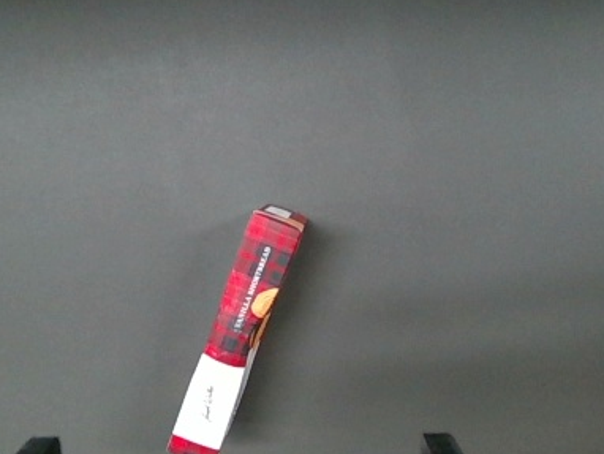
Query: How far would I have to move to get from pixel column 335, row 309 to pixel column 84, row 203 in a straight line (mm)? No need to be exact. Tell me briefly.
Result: approx 251 mm
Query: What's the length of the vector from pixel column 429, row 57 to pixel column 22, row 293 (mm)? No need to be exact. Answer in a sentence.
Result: I'd say 429 mm.
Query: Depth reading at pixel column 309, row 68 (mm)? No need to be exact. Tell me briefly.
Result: 548 mm.
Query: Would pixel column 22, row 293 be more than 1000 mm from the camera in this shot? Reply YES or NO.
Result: NO.
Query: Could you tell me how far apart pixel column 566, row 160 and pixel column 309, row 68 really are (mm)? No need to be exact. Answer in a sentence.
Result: They're about 242 mm apart.
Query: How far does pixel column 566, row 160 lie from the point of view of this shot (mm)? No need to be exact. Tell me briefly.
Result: 551 mm.
